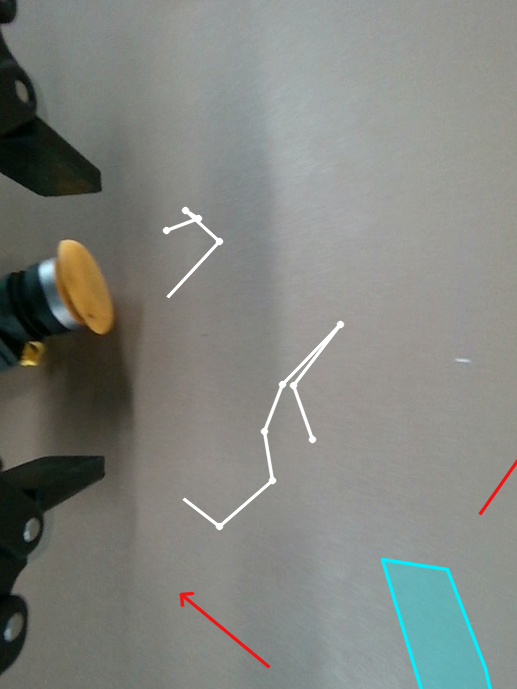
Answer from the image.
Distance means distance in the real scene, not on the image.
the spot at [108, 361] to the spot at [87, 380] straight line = 12 millimeters
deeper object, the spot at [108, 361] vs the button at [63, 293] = the spot at [108, 361]
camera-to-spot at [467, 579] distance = 164 millimeters
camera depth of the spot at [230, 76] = 215 millimeters
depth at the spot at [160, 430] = 188 millimeters
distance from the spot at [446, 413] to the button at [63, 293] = 154 millimeters
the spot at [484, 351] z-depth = 177 millimeters
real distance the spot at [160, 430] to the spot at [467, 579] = 134 millimeters
